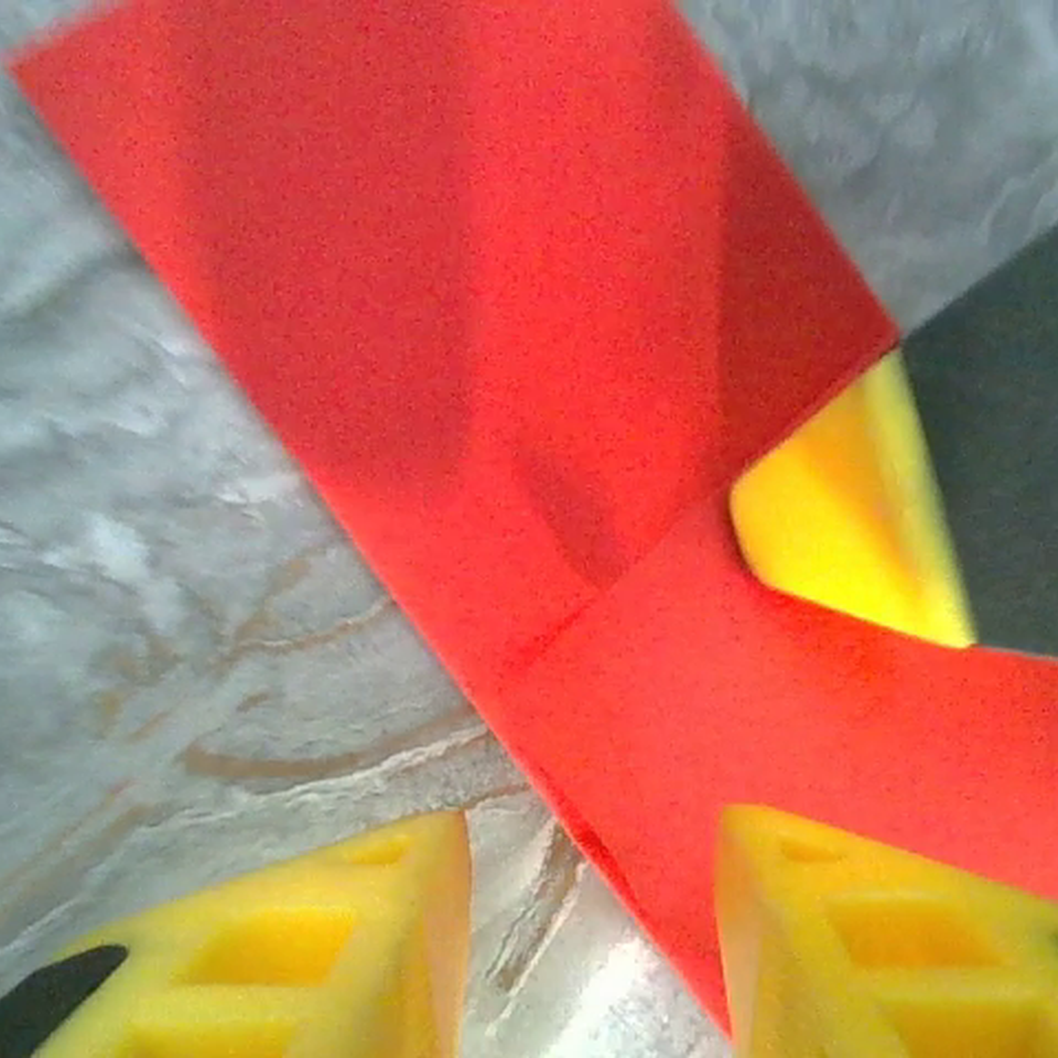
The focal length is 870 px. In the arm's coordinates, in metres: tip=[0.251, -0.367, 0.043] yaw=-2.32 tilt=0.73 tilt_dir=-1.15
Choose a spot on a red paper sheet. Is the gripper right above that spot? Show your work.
Red paper sheet: pixel (492, 247)
Where the gripper would land: (523, 827)
Error right in the picture ≈ -0.007 m
Error up in the picture ≈ 0.084 m
Picture right, in the arm's axes = (cos(yaw), sin(yaw)) = (cos(-2.32), sin(-2.32)) = (-0.681, -0.732)
Picture up, in the arm's axes = (-sin(yaw), cos(yaw)) = (0.732, -0.681)
Move = error right × picture right + error up × picture up = -0.007 × (-0.681, -0.732) + 0.084 × (0.732, -0.681) = (0.066, -0.052) m
Target = tip + move = (0.251, -0.367) + (0.066, -0.052) = (0.317, -0.419) m
Length of the move = √(0.066² + (-0.052)²) = 0.084 m
Lined up (within 0.02 m)? 0.084 ≥ 0.02, so no
